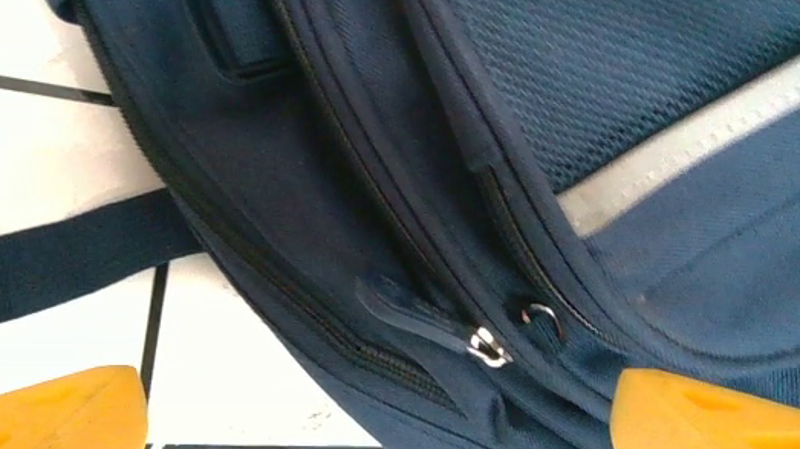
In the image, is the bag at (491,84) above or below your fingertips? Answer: above
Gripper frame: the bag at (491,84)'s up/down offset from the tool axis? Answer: 1.4 inches up
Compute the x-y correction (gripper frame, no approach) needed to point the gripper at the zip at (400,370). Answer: 0.2 inches right, then 1.3 inches down
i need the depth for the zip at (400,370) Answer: approx. 5.7 inches
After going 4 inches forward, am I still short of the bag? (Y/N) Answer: N
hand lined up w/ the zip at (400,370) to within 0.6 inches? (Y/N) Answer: N
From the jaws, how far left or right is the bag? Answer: 0.8 inches right
